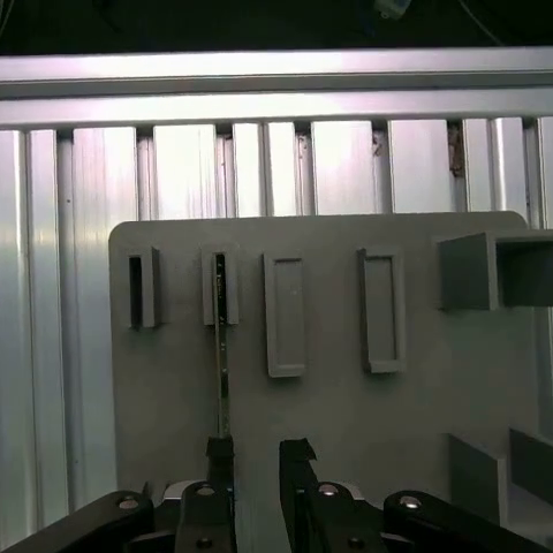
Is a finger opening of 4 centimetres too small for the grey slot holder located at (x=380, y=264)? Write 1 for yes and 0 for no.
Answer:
0
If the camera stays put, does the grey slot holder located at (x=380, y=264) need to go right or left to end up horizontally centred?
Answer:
left
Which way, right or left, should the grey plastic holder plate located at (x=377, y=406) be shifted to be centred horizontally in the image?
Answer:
left
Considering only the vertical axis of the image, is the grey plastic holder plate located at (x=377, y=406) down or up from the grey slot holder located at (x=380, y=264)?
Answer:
down
